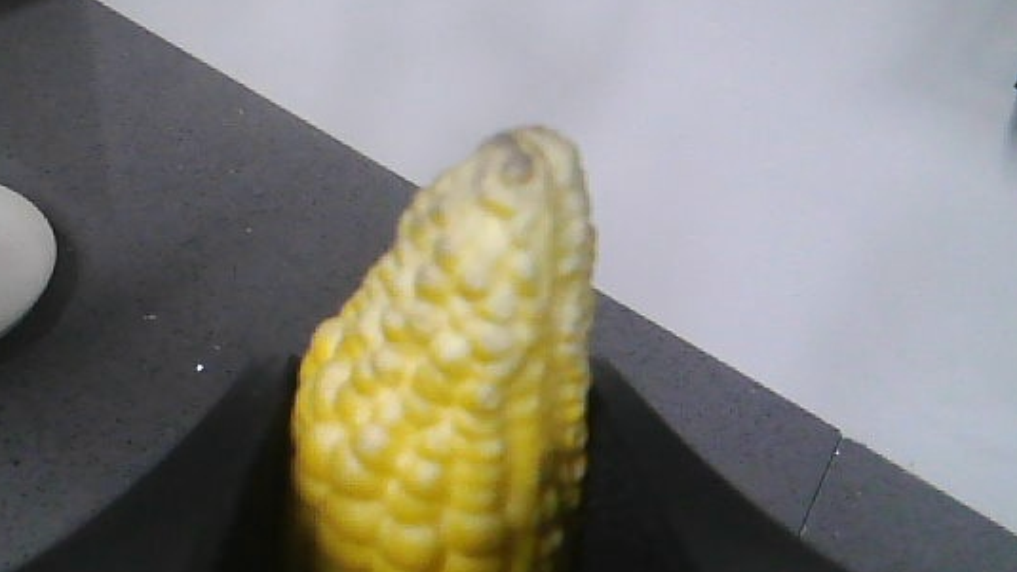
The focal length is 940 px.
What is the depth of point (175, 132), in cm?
86.7
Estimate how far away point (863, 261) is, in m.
0.65
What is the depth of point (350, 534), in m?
0.09
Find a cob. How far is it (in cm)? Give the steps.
Position in the image: (441, 409)
Endpoints: (299, 391), (584, 420)
Apparent size = √((584 − 299)² + (420 − 391)²) = 286 px
True size ≈ 3.1 cm
Depth = focal length × true size / apparent size = 940 × 3.1 / 286 = 10.2 cm
